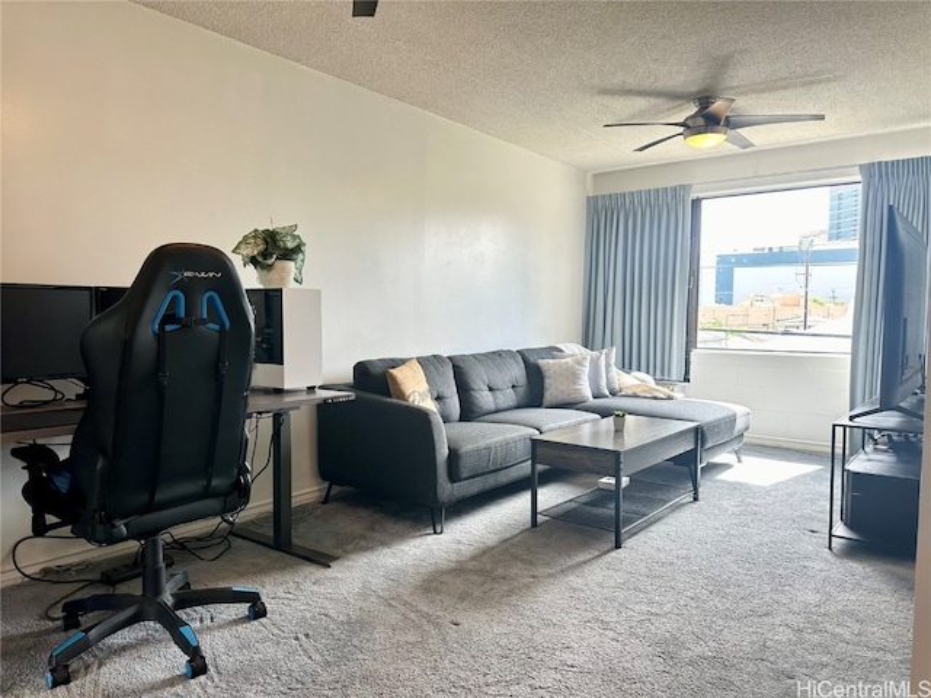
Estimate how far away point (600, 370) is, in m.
5.023
